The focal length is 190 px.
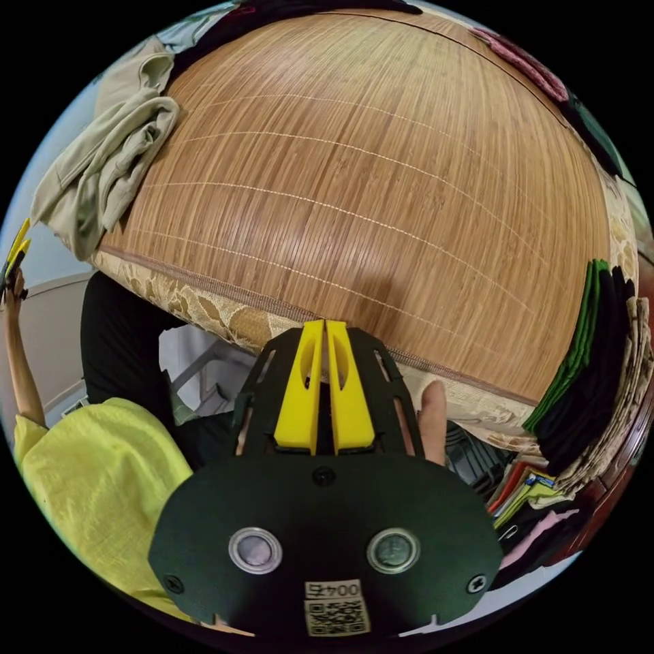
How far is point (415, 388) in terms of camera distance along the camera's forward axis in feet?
0.65

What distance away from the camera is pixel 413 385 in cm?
19.7
